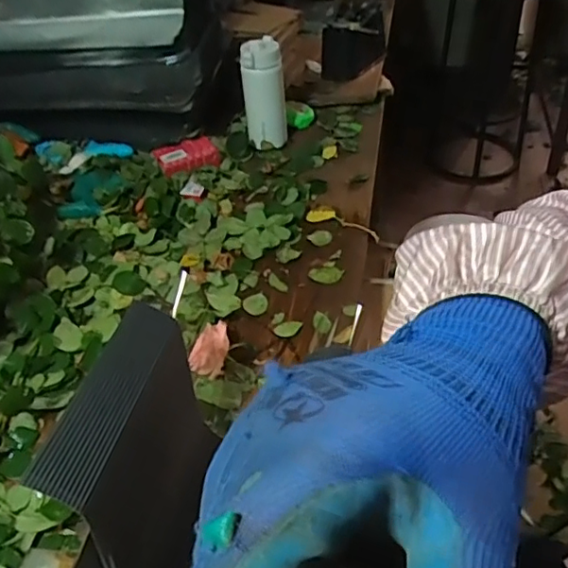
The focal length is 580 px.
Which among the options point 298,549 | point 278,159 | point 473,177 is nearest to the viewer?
point 298,549

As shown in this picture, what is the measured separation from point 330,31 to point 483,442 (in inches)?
47.19

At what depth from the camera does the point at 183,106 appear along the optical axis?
0.99 metres

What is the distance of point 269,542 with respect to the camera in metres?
0.15

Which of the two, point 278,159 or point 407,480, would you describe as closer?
point 407,480

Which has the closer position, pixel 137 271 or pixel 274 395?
pixel 274 395

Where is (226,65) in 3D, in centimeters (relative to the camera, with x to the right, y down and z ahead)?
(-10.9, -41.4, 110.4)

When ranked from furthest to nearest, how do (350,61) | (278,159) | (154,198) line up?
(350,61) > (278,159) > (154,198)

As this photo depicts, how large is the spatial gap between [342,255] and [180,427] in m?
0.37

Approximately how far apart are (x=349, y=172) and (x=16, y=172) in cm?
54.1

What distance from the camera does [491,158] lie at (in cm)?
238.6

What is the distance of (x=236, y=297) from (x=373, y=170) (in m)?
0.38

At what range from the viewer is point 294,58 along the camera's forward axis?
1.25m

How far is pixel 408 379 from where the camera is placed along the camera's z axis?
0.19m

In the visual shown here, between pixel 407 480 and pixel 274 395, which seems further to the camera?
pixel 274 395

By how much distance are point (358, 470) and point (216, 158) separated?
0.94m

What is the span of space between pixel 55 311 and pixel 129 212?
0.23 meters

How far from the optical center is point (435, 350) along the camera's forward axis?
0.705 ft

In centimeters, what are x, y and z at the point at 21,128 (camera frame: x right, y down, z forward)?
(-50.0, -29.7, 111.1)

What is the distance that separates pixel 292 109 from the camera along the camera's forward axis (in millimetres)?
1143

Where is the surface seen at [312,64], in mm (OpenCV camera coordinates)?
(64, -495, 1313)

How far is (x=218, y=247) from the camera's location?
0.88 m

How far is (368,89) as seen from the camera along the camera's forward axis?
120.3cm
